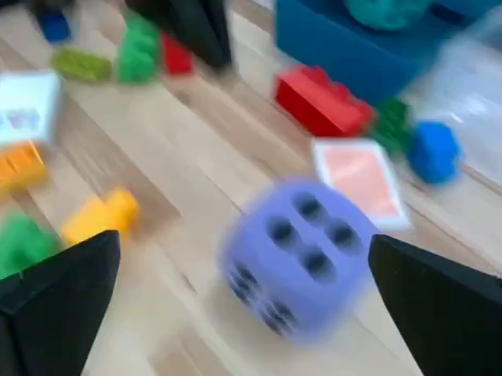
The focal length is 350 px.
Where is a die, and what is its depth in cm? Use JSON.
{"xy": [300, 255], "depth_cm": 19.7}
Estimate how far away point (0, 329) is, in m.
0.057
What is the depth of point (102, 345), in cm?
23.8
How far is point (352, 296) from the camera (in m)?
0.195
